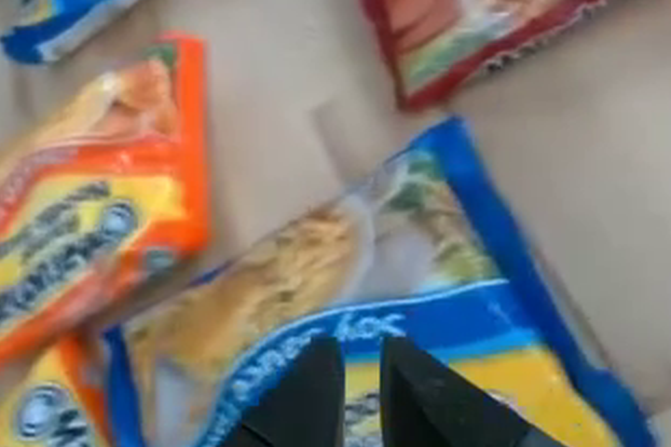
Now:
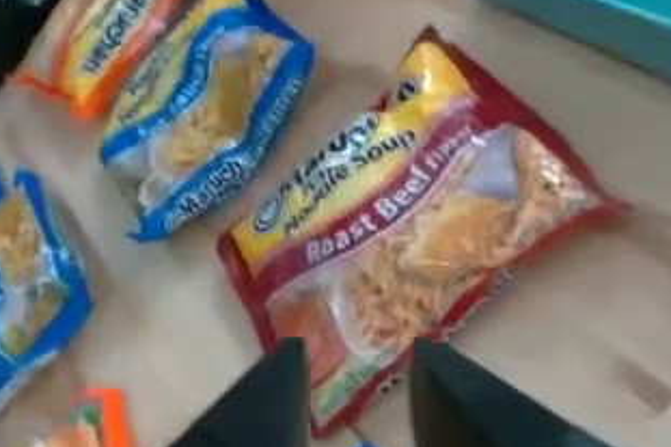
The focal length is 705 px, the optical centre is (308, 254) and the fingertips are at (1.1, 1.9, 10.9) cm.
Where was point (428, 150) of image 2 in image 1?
out of view
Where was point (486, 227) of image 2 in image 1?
out of view
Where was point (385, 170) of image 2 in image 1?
out of view
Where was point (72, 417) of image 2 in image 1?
[146, 53]
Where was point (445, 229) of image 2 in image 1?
out of view
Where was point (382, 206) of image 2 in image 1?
out of view
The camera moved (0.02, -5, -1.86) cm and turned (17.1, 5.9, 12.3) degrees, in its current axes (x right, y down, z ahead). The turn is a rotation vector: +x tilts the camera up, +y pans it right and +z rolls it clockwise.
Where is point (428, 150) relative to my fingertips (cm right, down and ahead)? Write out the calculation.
In image 1: out of view, so can't triangulate
Estimated depth ≈ 27.5 cm
Right of the camera = (x - centre x) * depth / focal length = (428 - 308) * 27.5 / 705 = 4.7 cm
Down from the camera = (y - centre y) * depth / focal length = (150 - 254) * 27.5 / 705 = -4.1 cm
From the fingertips = (right, down, depth) - fingertips = (4.7, -4.1, 27.5) - (1.1, 1.9, 10.9) = (3.6, -6.0, 16.6) cm
Between the fingers? no
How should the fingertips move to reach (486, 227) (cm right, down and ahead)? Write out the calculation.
In image 1: out of view, so can't triangulate
Estimated depth ≈ 24.9 cm
Right of the camera = (x - centre x) * depth / focal length = (486 - 308) * 24.9 / 705 = 6.3 cm
Down from the camera = (y - centre y) * depth / focal length = (227 - 254) * 24.9 / 705 = -1.0 cm
From the fingertips = (right, down, depth) - fingertips = (6.3, -1.0, 24.9) - (1.1, 1.9, 10.9) = (5.2, -2.9, 14.0) cm
Between the fingers? no
